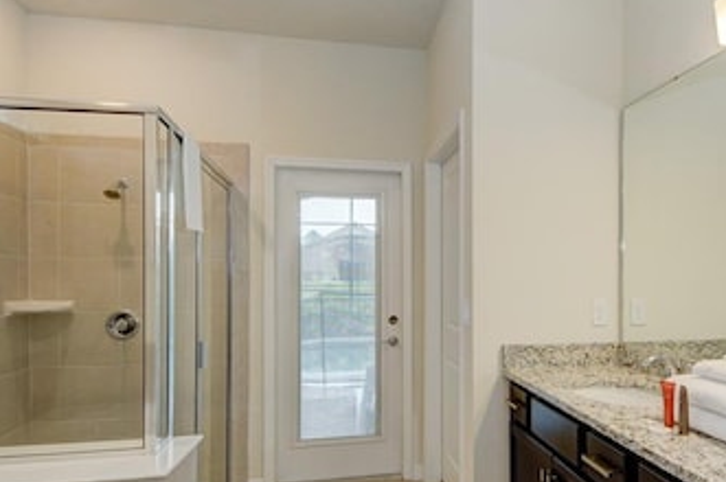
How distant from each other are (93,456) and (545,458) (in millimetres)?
1553

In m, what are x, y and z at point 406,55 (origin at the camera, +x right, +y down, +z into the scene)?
(0.32, -1.16, 3.26)

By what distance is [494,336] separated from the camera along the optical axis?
6.65 feet

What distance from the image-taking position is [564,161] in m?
2.11

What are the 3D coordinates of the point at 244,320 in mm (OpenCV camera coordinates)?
(-669, 500, 3068)

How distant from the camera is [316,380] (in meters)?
3.13

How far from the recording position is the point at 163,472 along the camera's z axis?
1.61 metres

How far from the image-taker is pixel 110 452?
1.78m

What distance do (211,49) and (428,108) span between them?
1328 mm

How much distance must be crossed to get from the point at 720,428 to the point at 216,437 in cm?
246

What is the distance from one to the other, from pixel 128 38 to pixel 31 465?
2.37m

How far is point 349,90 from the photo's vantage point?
3218 millimetres

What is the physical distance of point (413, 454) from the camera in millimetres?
3039

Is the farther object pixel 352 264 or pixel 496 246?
pixel 352 264

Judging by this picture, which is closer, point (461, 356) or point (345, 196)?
point (461, 356)

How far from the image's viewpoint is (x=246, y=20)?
3.03 meters

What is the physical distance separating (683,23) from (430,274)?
1760mm

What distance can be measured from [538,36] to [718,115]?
0.80 meters

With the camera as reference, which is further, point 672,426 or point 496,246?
point 496,246

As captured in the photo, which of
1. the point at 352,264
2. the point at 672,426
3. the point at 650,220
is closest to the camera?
the point at 672,426

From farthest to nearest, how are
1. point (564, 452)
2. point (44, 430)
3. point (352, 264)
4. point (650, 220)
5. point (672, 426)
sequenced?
1. point (352, 264)
2. point (44, 430)
3. point (650, 220)
4. point (564, 452)
5. point (672, 426)

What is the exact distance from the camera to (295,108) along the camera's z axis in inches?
125

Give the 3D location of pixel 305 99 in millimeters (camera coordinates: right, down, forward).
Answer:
(-305, -845, 3193)
